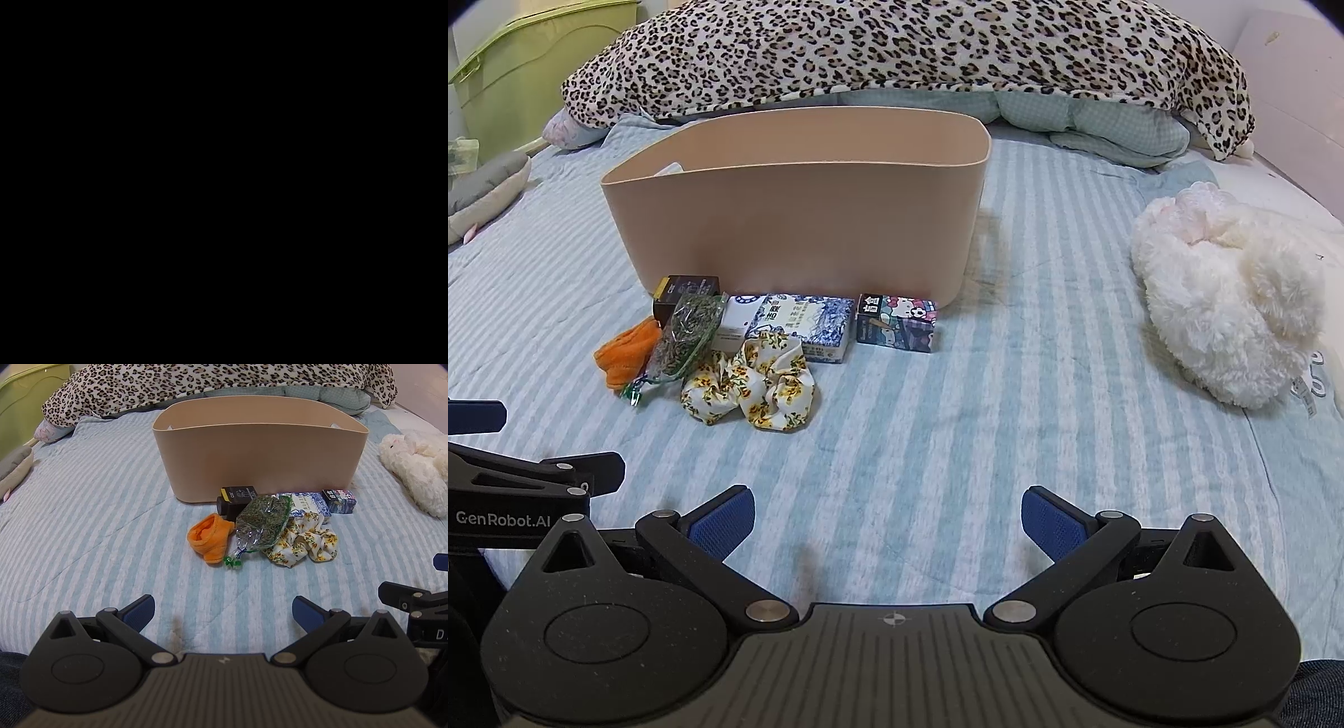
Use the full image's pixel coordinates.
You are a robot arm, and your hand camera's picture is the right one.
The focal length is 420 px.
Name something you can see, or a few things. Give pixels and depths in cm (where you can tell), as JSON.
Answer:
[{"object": "green storage box", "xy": [521, 73]}, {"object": "black box", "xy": [683, 288], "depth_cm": 25.7}, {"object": "floral scrunchie", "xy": [752, 383], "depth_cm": 22.3}, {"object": "small cartoon box", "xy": [896, 324], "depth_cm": 26.8}, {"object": "leopard-print blanket", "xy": [896, 50], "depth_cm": 55.1}, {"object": "tan oval bin", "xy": [795, 224], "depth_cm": 24.4}]

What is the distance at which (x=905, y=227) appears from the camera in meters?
0.24

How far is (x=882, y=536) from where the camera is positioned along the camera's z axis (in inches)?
7.87

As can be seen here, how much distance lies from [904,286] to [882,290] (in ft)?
0.05

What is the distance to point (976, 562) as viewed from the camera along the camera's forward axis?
0.19 m

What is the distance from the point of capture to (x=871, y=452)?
0.746 feet

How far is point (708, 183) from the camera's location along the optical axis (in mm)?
221

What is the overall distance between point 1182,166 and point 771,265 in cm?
75.8

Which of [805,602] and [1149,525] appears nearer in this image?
[805,602]

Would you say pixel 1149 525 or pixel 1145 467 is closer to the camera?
pixel 1149 525

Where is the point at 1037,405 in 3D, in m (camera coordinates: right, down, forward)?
(0.089, 0.007, 0.253)

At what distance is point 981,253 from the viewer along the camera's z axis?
36.4 centimetres

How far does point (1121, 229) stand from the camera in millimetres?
439

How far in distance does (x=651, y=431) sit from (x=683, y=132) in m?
0.32

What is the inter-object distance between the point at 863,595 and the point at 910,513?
0.160 feet

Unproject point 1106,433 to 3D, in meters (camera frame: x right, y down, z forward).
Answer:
(0.133, 0.025, 0.239)

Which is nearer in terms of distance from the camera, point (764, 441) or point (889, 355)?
point (764, 441)

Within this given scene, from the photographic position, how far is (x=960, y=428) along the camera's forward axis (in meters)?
0.24
